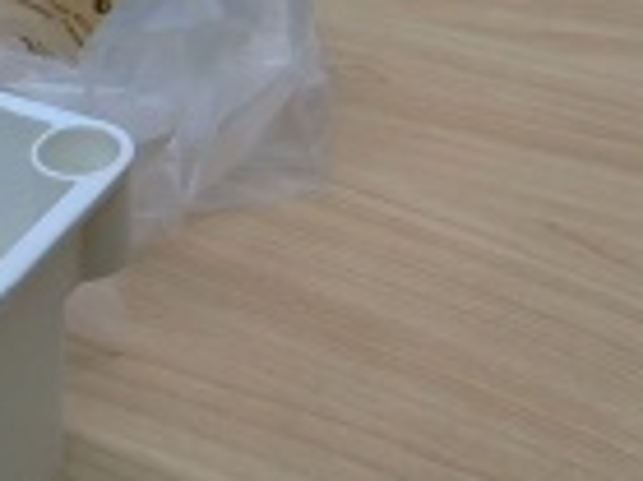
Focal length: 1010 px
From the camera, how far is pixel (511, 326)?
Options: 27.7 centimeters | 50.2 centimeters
27.7 centimeters
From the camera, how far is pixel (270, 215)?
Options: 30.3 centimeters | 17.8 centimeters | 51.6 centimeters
30.3 centimeters
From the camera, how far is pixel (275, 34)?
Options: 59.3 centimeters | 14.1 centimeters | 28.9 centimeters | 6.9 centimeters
28.9 centimeters
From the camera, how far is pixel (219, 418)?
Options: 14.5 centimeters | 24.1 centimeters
24.1 centimeters
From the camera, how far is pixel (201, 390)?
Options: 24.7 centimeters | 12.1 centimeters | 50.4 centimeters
24.7 centimeters
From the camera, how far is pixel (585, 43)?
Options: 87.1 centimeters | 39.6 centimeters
39.6 centimeters
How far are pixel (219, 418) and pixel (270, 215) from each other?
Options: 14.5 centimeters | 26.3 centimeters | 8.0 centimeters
8.0 centimeters
